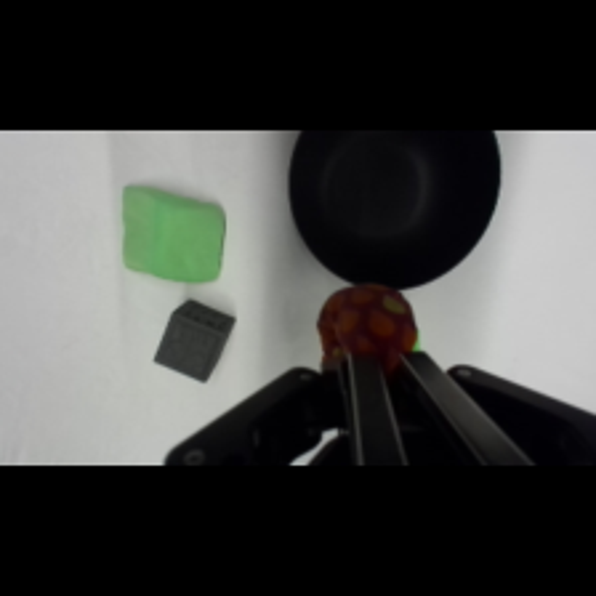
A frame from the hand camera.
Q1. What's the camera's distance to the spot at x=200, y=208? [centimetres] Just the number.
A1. 30.3

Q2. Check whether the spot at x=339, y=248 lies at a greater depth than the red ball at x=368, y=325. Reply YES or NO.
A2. YES

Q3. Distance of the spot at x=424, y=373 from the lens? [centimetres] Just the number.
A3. 10.6

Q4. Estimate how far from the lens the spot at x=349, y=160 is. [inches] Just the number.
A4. 12.5

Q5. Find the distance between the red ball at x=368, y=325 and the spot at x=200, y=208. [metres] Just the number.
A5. 0.233

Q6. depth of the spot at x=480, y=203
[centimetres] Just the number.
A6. 28.6

